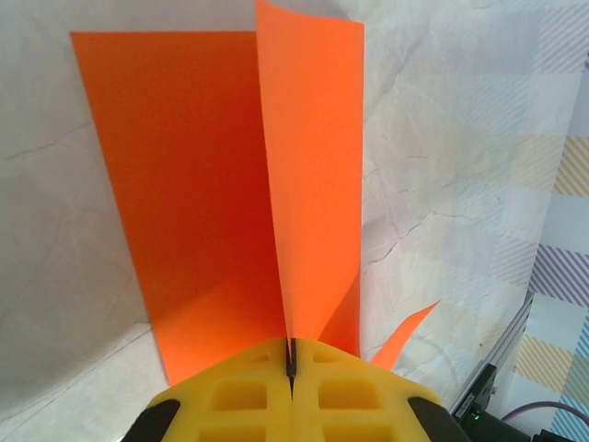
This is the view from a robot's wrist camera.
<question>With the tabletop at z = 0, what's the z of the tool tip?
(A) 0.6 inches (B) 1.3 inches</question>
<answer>(B)</answer>
